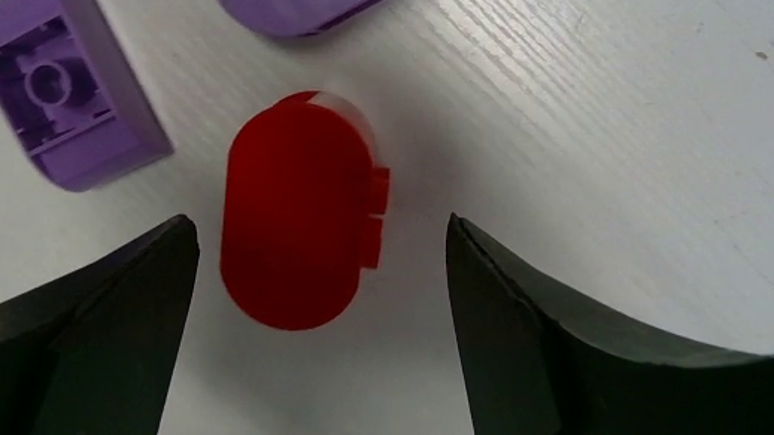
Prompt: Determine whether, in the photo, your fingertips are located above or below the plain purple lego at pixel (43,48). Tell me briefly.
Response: In the photo, the fingertips are below the plain purple lego at pixel (43,48).

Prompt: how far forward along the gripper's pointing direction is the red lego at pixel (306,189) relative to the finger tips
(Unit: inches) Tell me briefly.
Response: Around 0.4 in forward.

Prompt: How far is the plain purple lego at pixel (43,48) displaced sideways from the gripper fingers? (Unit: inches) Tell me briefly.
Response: Best guess: 3.1 in left.

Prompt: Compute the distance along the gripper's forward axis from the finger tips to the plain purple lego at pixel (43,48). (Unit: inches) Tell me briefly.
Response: 1.9 in or so.

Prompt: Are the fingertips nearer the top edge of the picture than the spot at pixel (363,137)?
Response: No.

